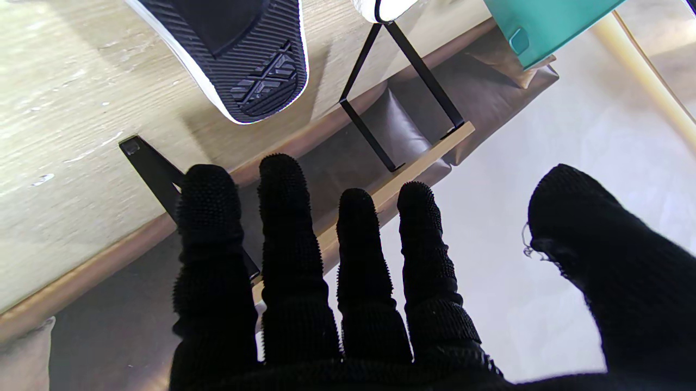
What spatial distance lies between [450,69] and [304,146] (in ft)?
1.175

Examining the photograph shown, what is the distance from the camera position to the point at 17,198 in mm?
207

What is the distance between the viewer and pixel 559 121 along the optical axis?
66.3 cm

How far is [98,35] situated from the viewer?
147 millimetres

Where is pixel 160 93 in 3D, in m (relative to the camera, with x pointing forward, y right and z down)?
(0.213, -0.140, -0.072)

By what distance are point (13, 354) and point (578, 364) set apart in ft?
2.891

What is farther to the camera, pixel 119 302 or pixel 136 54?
pixel 119 302

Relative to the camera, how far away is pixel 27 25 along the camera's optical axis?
12.3 cm

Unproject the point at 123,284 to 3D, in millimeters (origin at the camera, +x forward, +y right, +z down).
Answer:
(410, -323, 127)

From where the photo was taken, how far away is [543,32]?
0.356 metres

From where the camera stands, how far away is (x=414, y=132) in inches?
22.56

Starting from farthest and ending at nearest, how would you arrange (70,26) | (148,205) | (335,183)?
(335,183) > (148,205) > (70,26)

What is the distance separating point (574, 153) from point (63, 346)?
3.135 feet

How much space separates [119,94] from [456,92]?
58.0 centimetres

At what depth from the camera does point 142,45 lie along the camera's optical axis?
0.168 metres

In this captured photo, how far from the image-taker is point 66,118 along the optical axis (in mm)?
178

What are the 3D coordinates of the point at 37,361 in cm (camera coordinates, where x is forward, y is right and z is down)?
(37.1, -40.7, 21.7)

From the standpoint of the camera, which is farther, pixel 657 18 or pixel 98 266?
pixel 657 18

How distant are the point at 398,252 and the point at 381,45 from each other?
0.333 metres

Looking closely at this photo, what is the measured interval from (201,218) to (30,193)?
0.775 feet

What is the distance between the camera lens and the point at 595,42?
0.740 metres

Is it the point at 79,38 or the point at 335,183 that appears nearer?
the point at 79,38

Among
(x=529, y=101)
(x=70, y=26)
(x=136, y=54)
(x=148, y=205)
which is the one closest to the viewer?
(x=70, y=26)
